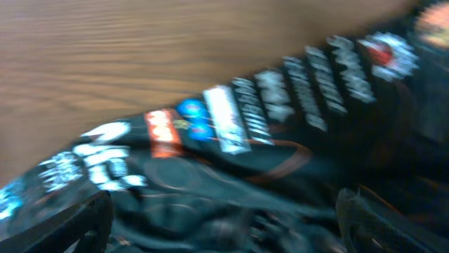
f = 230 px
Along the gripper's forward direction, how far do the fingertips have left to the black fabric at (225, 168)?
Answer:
Approx. 12.8 cm
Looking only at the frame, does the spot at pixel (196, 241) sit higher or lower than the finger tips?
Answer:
Lower
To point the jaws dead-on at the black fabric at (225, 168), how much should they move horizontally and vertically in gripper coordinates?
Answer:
0.3 cm right and 6.9 cm down
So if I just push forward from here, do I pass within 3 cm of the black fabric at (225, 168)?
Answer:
No
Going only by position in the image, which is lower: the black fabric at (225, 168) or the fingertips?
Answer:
The fingertips
